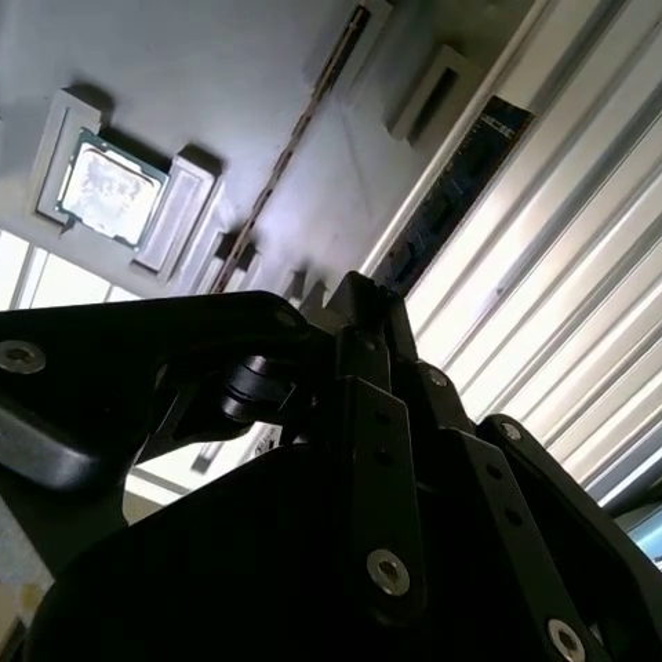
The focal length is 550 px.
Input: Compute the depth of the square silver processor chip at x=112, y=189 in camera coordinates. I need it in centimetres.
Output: roughly 21.9 centimetres
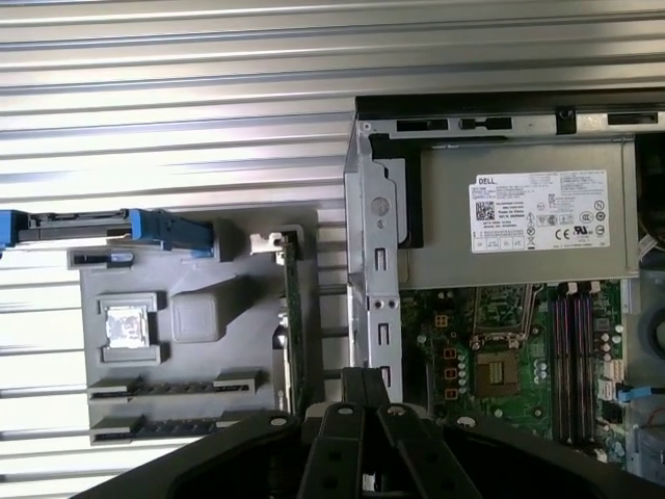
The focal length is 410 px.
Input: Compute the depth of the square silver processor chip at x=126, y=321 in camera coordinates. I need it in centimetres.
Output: roughly 36.0 centimetres
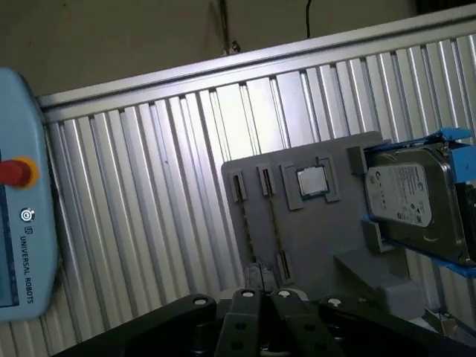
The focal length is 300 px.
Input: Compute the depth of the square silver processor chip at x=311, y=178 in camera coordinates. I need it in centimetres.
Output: roughly 35.9 centimetres
